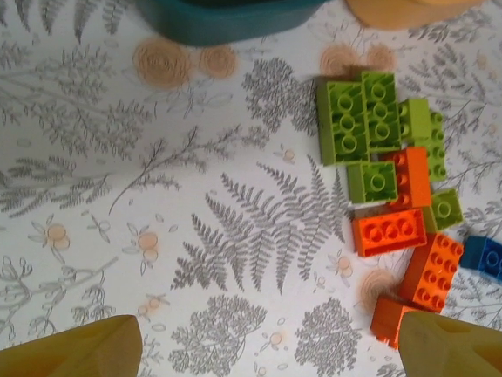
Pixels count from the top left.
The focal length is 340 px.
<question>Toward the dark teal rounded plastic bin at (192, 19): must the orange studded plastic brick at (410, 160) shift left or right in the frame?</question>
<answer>left</answer>
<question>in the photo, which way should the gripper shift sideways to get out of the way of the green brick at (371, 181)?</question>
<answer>left</answer>
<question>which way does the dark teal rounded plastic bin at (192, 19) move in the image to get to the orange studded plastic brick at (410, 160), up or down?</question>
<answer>down</answer>
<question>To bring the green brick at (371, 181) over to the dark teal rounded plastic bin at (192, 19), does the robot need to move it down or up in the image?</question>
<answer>up</answer>
